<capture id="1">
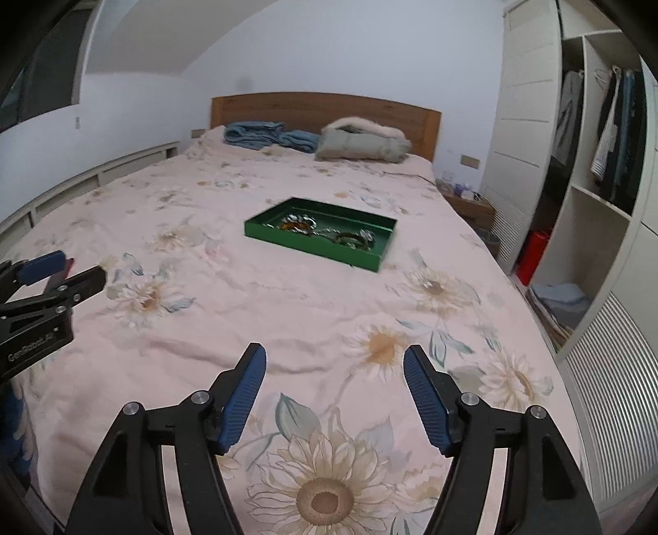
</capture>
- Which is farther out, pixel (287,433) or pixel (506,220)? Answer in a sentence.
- Of pixel (287,433) and pixel (506,220), the one sitting further away is pixel (506,220).
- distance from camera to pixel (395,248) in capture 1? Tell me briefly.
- Pixel (395,248) in capture 1 is at a depth of 537 millimetres.
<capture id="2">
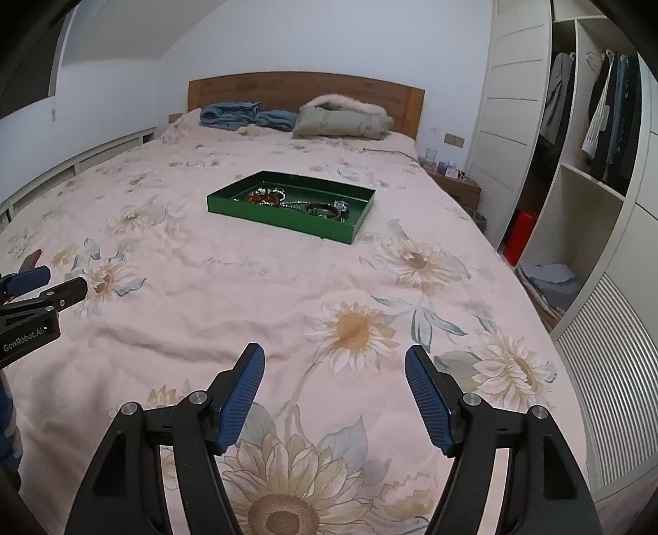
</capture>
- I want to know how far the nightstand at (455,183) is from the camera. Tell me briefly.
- The nightstand at (455,183) is at a depth of 1461 millimetres.
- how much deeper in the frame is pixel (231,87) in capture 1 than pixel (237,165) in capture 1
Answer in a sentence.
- Pixel (231,87) in capture 1 is farther from the camera than pixel (237,165) in capture 1 by 366 millimetres.
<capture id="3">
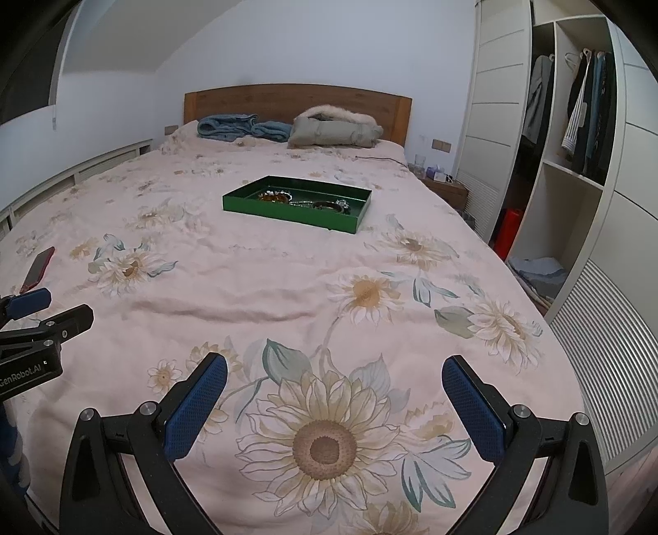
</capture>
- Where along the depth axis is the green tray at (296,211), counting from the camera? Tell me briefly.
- The green tray at (296,211) sits 474 millimetres from the camera.
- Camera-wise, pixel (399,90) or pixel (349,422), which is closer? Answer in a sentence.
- Between pixel (349,422) and pixel (399,90), the nearer to the camera turns out to be pixel (349,422).
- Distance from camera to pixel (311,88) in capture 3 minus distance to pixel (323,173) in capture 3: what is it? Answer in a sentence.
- The offset in depth of pixel (311,88) in capture 3 relative to pixel (323,173) in capture 3 is 631 millimetres.
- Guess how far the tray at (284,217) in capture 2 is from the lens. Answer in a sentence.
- The estimated depth of the tray at (284,217) in capture 2 from the camera is 413 millimetres.
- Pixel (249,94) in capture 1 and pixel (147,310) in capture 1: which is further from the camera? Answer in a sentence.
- Looking at pixel (249,94) in capture 1 and pixel (147,310) in capture 1, the one further back is pixel (249,94) in capture 1.
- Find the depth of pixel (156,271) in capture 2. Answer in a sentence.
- The photo places pixel (156,271) in capture 2 at a depth of 292 millimetres.
